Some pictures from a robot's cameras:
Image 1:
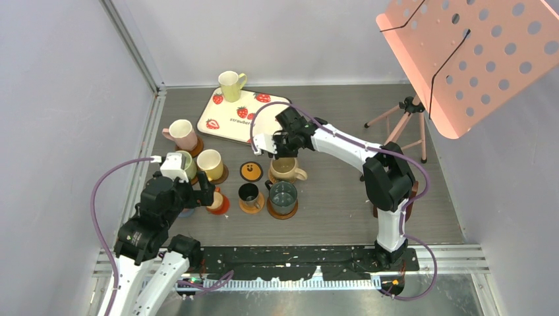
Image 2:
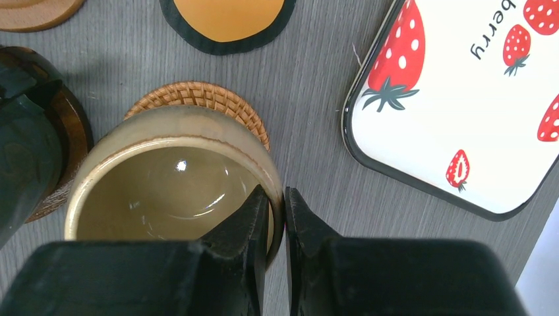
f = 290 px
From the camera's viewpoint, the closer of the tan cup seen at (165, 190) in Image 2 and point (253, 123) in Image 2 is the tan cup seen at (165, 190) in Image 2.
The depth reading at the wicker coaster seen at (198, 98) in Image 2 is 18.8 centimetres.
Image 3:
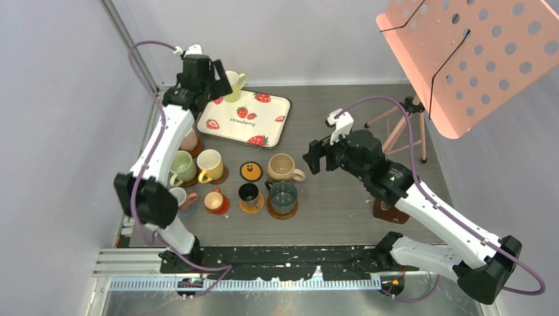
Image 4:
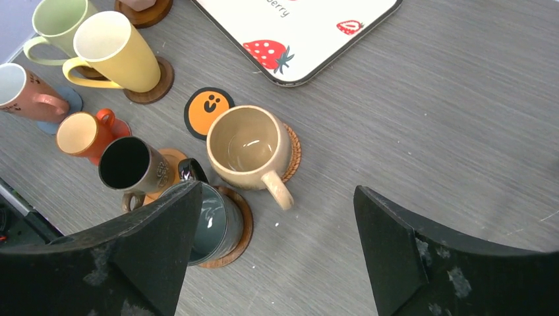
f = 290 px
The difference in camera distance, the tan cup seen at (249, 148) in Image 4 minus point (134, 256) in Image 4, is 32.3 centimetres.
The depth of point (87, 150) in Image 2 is 17.5 centimetres.
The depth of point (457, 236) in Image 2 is 32.4 centimetres.
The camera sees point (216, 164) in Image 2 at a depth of 17.0 centimetres.
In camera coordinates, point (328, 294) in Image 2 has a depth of 3.1 centimetres.
